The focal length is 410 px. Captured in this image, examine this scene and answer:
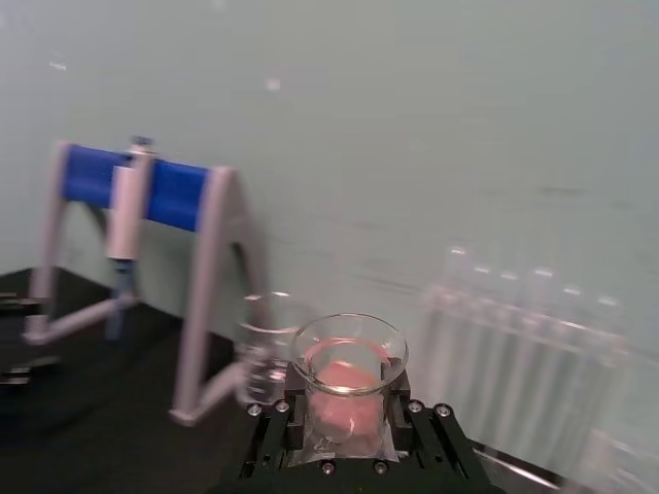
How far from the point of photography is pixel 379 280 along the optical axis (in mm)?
458

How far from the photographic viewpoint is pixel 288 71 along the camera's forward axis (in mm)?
442

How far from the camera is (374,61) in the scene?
393 millimetres

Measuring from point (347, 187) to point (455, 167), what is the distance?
118mm

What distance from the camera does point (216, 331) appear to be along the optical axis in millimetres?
615

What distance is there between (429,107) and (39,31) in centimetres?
64.5

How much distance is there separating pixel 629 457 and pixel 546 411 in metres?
0.07

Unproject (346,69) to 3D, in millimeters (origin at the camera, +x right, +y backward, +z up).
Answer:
(20, -409, 180)

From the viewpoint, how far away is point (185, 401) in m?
0.44

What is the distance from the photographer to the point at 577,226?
34.6 cm

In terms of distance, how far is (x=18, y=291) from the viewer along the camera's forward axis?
687 mm

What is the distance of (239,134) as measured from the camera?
499 mm

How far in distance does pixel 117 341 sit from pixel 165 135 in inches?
11.78

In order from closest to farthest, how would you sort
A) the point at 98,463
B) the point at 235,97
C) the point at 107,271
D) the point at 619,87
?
the point at 619,87 → the point at 98,463 → the point at 235,97 → the point at 107,271

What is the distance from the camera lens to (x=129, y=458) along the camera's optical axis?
1.289ft

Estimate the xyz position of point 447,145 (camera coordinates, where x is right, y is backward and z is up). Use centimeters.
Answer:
(11.3, -38.1, 9.6)

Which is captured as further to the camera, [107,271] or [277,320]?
[107,271]

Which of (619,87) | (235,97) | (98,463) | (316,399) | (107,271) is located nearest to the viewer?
(316,399)

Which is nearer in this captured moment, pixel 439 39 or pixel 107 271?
pixel 439 39

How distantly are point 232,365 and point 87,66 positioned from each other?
1.623ft

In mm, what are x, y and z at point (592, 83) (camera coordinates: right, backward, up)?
(208, -314, 128)

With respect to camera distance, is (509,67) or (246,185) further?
(246,185)

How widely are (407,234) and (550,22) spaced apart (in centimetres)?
21.7
